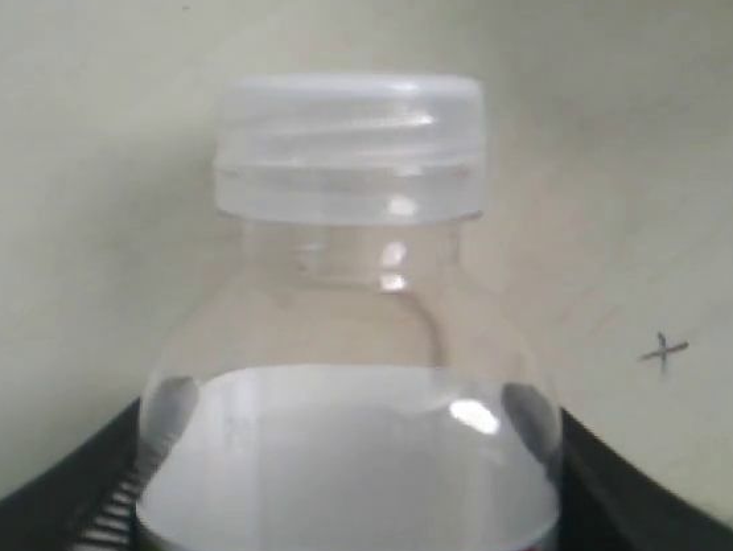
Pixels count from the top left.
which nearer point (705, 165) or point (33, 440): Point (705, 165)
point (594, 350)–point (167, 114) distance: 0.098 metres
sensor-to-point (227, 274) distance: 0.134 metres
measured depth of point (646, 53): 0.120 metres
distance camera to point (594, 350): 0.136 metres
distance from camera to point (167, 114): 0.126 metres
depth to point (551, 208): 0.128 metres
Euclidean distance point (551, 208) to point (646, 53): 0.032 metres
